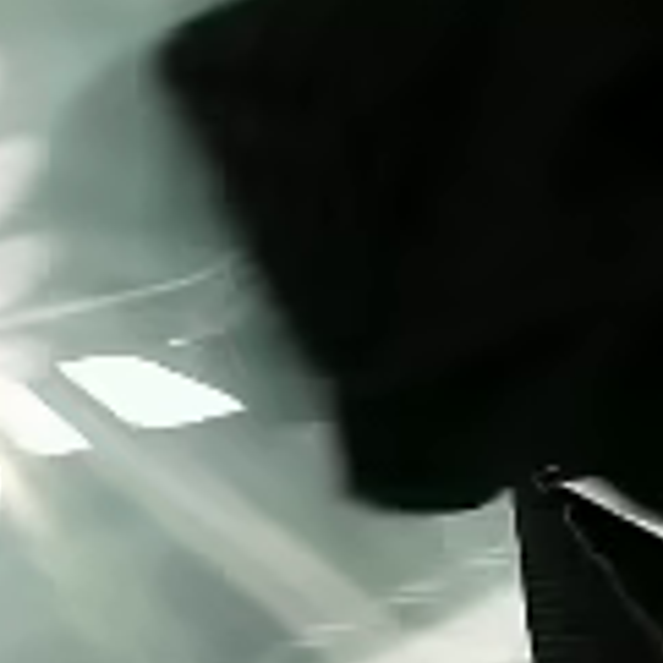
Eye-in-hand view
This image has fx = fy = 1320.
- Has the spot at pixel x=112, y=473 got more than 14 cm of space between it and the camera?
[1] No
[2] Yes
- [2]
- How far is the spot at pixel x=249, y=358 from me, looking through this camera?
[1] 14.4 cm
[2] 54.1 cm
[3] 27.9 cm
- [3]
- Where along the depth axis is the spot at pixel x=156, y=501, counting from the camera?
[1] 27.6 cm
[2] 44.1 cm
- [1]
- distance from camera to the spot at pixel x=35, y=567?
[1] 12.3 cm
[2] 17.9 cm
[3] 25.9 cm
- [3]
- Say the depth of the spot at pixel x=391, y=232.
[1] 12.6 cm
[2] 18.9 cm
[3] 42.2 cm
[4] 28.2 cm
- [4]
